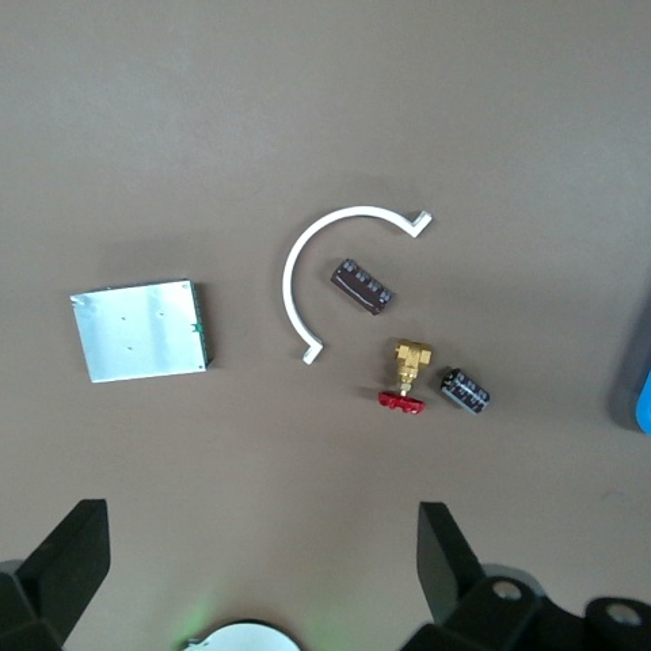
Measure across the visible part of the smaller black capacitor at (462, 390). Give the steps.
Physical span ≈ 5.3 cm
Edge pixels: (445, 376), (484, 408)
Span in pixels = √((484 - 445)² + (408 - 376)²) = 50 px
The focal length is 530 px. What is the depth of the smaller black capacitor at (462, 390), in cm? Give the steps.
Depth = focal length · physical span / span in pixels = 530 · 5.3 / 50 = 56.2 cm
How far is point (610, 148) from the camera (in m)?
0.518
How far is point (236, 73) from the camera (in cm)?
52.2
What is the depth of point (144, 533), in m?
0.664
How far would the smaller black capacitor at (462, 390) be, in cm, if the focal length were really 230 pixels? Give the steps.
Depth = focal length · physical span / span in pixels = 230 · 5.3 / 50 = 24.4 cm
